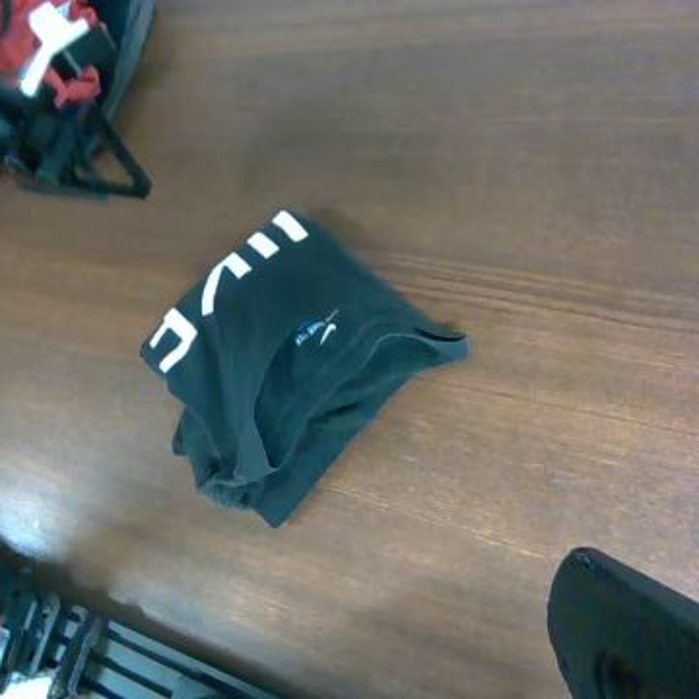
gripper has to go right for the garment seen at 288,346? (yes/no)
yes
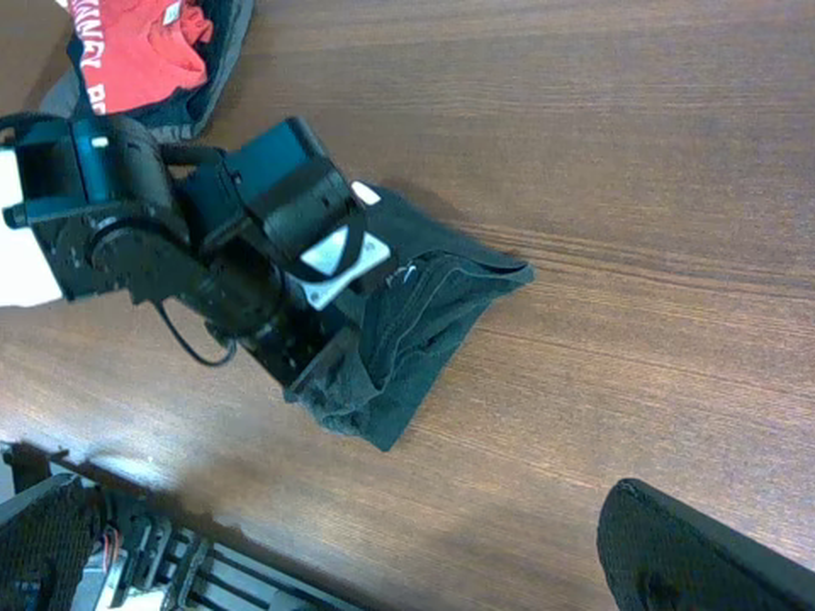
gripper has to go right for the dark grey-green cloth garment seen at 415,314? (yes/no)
yes
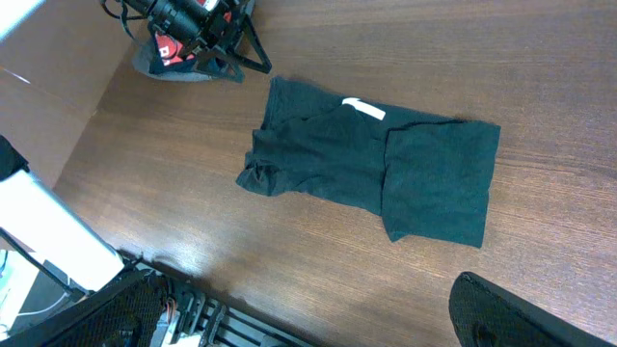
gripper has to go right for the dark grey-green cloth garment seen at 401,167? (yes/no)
yes
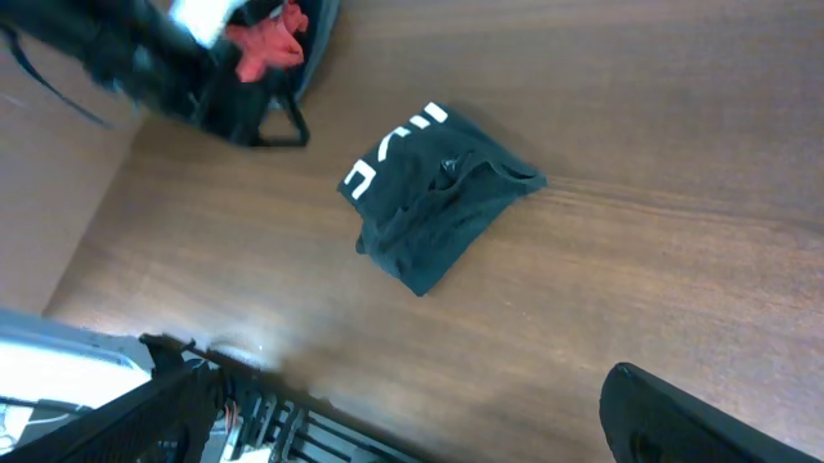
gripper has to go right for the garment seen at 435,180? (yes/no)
yes
